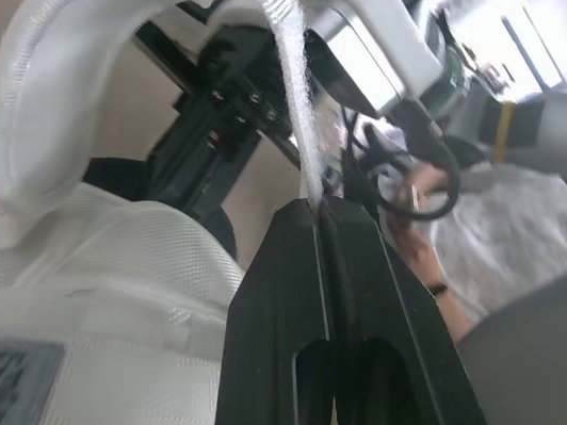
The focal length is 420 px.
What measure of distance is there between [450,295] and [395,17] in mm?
794

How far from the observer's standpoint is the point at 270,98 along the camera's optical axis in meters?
0.165

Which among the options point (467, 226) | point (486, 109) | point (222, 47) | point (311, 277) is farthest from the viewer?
point (467, 226)

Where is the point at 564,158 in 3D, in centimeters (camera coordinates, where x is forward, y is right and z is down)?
(29.9, 20.2, -3.9)

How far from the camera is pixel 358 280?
6.5cm

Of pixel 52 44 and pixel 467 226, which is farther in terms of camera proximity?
pixel 467 226

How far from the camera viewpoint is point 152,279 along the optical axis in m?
0.115

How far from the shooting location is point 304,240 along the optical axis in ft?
0.239

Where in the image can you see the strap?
(282,30)

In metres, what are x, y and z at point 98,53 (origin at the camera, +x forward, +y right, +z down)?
(0.099, -0.045, -0.038)

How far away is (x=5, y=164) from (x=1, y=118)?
1.0 cm

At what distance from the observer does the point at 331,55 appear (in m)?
0.126

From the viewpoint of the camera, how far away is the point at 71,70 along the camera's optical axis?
0.309 feet

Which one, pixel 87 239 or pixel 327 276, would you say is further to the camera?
pixel 87 239

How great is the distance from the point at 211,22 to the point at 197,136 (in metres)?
0.060

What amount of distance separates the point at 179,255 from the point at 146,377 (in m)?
0.040

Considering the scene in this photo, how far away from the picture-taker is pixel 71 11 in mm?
83

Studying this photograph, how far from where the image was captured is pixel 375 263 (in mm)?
68
